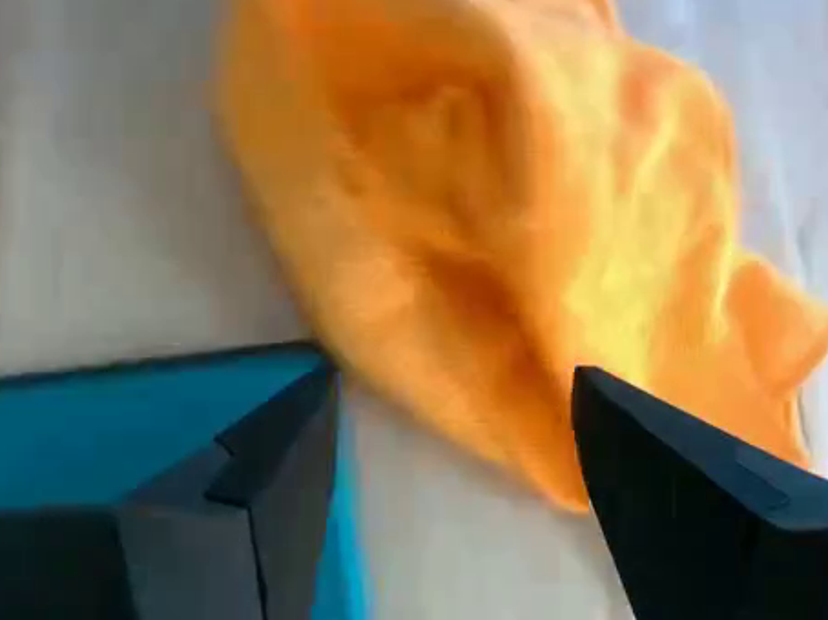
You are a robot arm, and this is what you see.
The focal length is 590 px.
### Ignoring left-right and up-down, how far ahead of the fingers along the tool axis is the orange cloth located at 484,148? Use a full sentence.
In the pointing direction, the distance still to close between the jaws and the orange cloth located at 484,148 is 72 mm.

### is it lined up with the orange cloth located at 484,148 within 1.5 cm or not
No

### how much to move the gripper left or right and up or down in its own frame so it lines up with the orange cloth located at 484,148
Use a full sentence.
The in-plane displacement from the gripper axis to the orange cloth located at 484,148 amounts to 8 mm right and 35 mm up.

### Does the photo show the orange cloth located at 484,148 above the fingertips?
Yes.

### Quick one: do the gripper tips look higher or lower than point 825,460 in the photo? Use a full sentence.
The gripper tips are higher in the photo.

